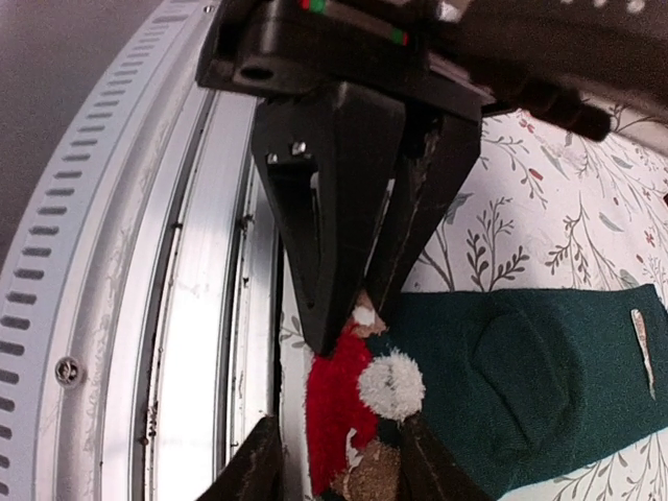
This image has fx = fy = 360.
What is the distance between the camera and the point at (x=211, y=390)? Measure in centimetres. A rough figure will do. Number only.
11
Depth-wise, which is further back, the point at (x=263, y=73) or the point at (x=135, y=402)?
point at (x=135, y=402)
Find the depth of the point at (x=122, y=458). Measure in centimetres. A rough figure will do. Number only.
9
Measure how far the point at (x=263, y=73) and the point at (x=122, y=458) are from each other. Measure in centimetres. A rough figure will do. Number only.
13
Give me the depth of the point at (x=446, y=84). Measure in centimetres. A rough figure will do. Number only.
9
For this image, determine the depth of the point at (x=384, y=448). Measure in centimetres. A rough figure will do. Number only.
8
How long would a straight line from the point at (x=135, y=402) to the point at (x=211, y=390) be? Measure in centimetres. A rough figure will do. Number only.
3
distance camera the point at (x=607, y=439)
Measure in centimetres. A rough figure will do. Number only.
11
